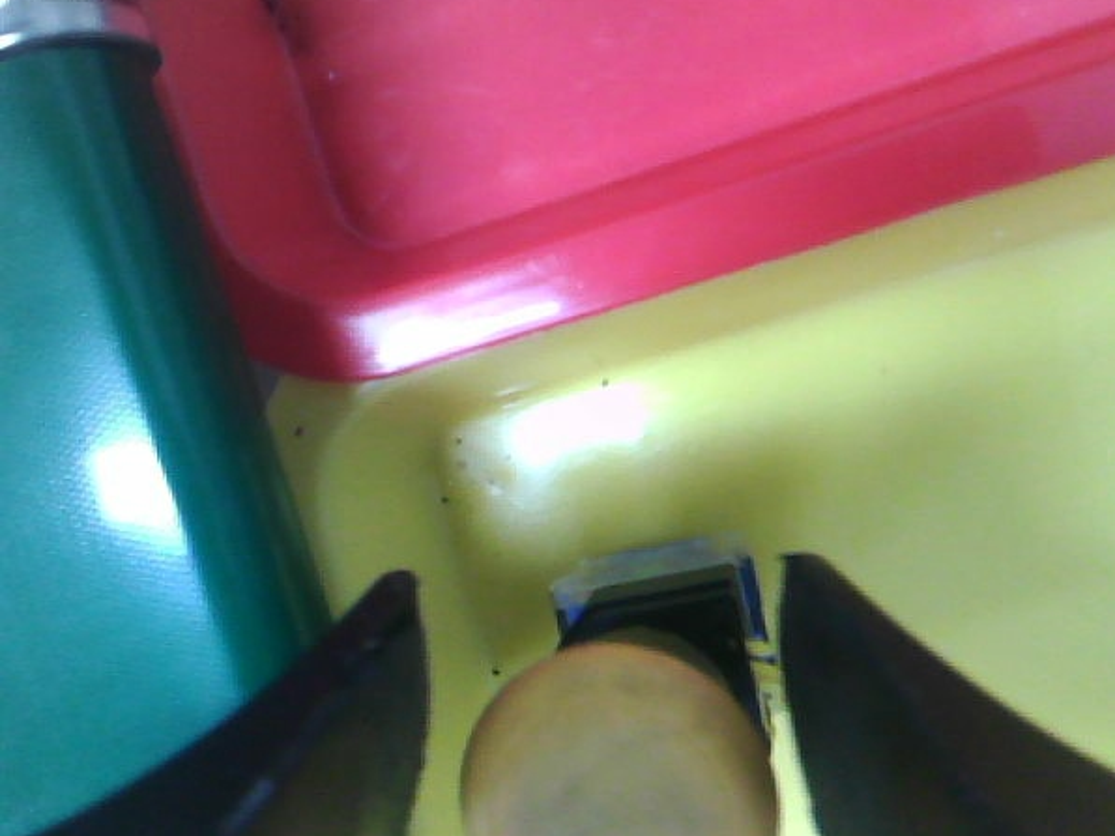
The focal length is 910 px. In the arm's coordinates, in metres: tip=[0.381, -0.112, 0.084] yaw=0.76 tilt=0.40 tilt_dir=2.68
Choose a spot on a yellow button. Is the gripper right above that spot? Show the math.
Yellow button: at (629, 760)
Going straight down, the gripper lands at: (609, 634)
Offset right in the image ≈ 0.002 m
Offset up in the image ≈ -0.012 m
Image right, in the arm's axes = (cos(yaw), sin(yaw)) = (cos(0.76), sin(0.76)) = (0.725, 0.689)
Image up, in the arm's axes = (-sin(yaw), cos(yaw)) = (-0.689, 0.725)
Move = offset right × image right + offset up × image up = 0.002 × (0.725, 0.689) + (-0.012) × (-0.689, 0.725) = (0.010, -0.007) m
Goal = tip + move = (0.381, -0.112) + (0.010, -0.007) = (0.391, -0.119) m
Length of the move = √(0.010² + (-0.007)²) = 0.012 m
Lined up (within 0.02 m)? 0.012 < 0.02, so yes
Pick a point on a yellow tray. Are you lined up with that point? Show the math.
Yellow tray: at (971, 444)
Going straight down, the gripper lands at: (609, 634)
Offset right in the image ≈ 0.061 m
Offset up in the image ≈ 0.019 m
Image right, in the arm's axes = (cos(yaw), sin(yaw)) = (cos(0.76), sin(0.76)) = (0.725, 0.689)
Image up, in the arm's axes = (-sin(yaw), cos(yaw)) = (-0.689, 0.725)
Move = offset right × image right + offset up × image up = 0.061 × (0.725, 0.689) + 0.019 × (-0.689, 0.725) = (0.031, 0.056) m
Goal = tip + move = (0.381, -0.112) + (0.031, 0.056) = (0.412, -0.056) m
Length of the move = √(0.031² + 0.056²) = 0.064 m
Lined up (within 0.02 m)? 0.064 ≥ 0.02, so no
